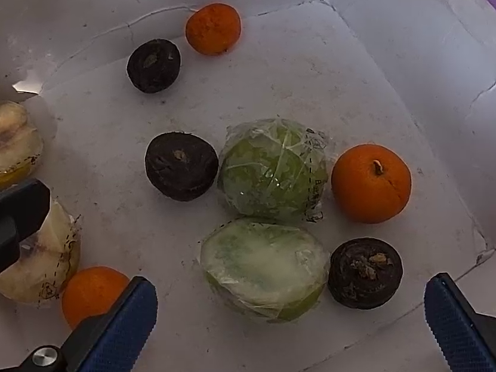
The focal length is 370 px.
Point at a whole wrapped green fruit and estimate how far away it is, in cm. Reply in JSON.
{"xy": [273, 169], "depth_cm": 18.2}
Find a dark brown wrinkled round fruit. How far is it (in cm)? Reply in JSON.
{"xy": [365, 273], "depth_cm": 18.4}
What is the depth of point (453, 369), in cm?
8.6
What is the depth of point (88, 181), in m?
0.209
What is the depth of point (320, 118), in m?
0.245
